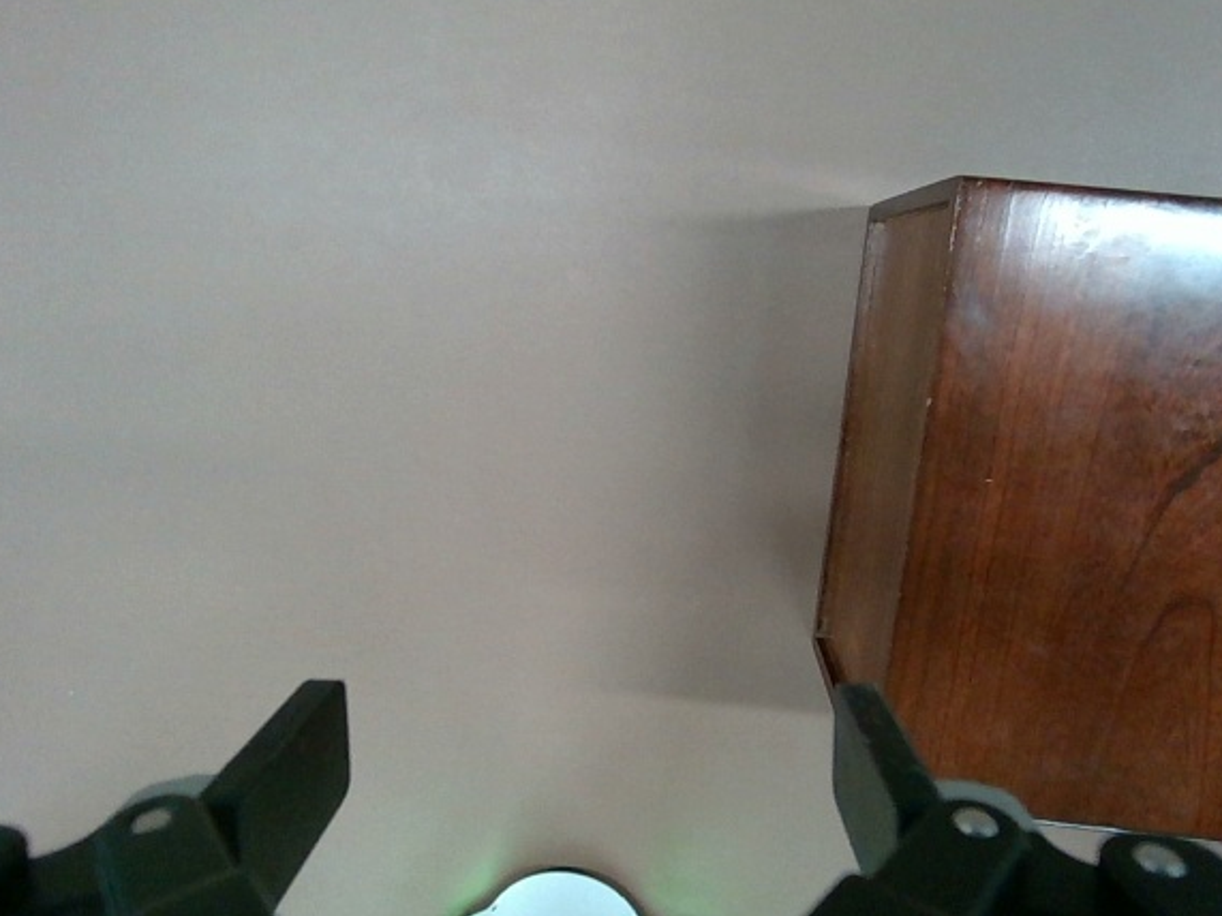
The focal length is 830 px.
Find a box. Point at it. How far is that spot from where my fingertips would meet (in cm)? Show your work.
Where the fingertips would meet: pixel (590, 727), depth: about 16.4 cm
Box: pixel (1083, 512), depth: about 42.5 cm
Ahead = object depth - fingertip depth = 42.5 - 16.4 = 26.1 cm
Right of the fingertips: about 23.8 cm
Down from the fingertips: about -1.1 cm
Straight-line distance = sqrt(ahead^2 + right^2 + down^2) = sqrt(26.1^2 + 23.8^2 + (-1.1)^2) = 35.3 cm
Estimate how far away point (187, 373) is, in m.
0.66
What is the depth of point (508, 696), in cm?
69.6
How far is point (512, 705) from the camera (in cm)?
69.7
